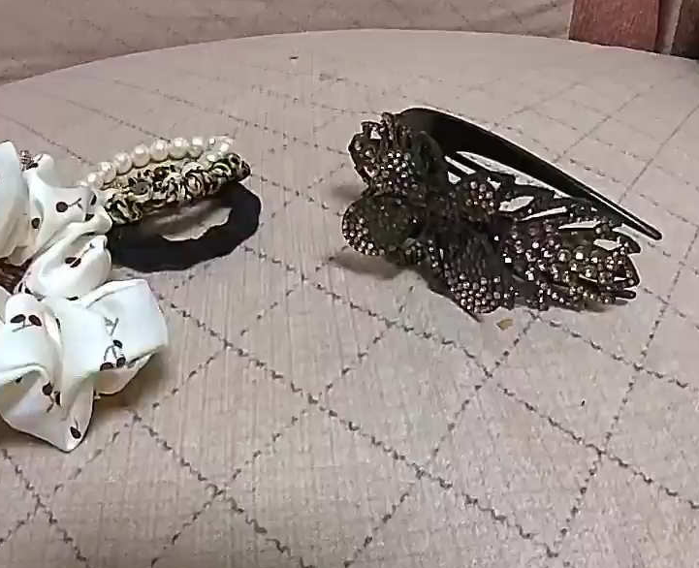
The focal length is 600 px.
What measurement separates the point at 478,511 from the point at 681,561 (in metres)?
0.047

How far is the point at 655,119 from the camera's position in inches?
12.02

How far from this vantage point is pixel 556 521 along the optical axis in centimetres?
11.3

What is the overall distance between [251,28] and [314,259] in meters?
0.367

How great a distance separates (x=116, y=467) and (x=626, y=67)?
437mm

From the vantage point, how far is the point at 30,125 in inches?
12.62

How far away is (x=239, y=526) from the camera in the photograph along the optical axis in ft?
0.382

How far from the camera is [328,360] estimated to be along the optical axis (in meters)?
0.156

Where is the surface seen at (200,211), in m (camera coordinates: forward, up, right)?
(0.220, 0.029, -0.055)

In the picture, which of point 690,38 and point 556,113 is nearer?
point 556,113

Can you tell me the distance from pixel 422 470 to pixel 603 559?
1.75 inches

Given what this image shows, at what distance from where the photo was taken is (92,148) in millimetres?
276

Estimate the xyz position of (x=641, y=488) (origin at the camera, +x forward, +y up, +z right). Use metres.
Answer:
(0.118, -0.043, 0.067)

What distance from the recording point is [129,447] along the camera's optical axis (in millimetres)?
135

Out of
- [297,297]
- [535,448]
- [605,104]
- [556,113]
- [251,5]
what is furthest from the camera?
[251,5]

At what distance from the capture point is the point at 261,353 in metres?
0.159

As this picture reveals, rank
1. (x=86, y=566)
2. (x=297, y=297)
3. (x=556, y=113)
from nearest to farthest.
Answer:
(x=86, y=566) < (x=297, y=297) < (x=556, y=113)

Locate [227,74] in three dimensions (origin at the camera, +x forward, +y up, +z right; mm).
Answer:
(351, 134, -74)

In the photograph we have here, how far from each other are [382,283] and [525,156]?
58 mm

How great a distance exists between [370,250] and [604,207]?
68 mm

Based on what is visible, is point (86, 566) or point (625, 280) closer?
point (86, 566)

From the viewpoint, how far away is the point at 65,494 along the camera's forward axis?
0.124 m

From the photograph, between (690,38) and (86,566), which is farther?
(690,38)
